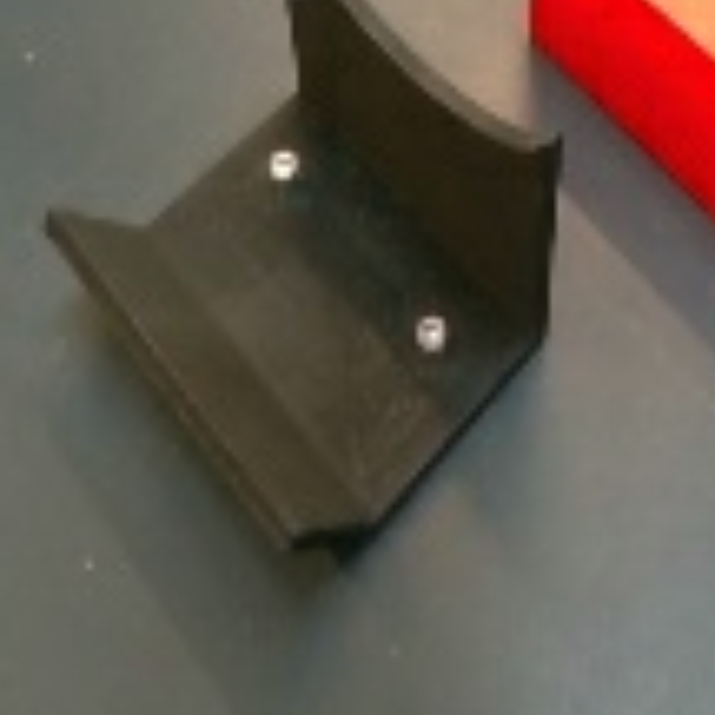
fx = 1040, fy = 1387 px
Relative to the camera, point x=705, y=400 sits at a depth of 32.4 cm.
Checking point x=519, y=43 against point x=340, y=473, the one with less depth is point x=340, y=473.
In the real scene, point x=407, y=393 and point x=334, y=460 are separated by 2.8 cm, point to point.
The scene depth at point x=440, y=453 is 32.1 cm.
In this image, the depth of point x=334, y=460 is roughly 32.1 cm.
The direct distance between point x=466, y=413 and point x=440, y=453 works out to 1.3 cm.
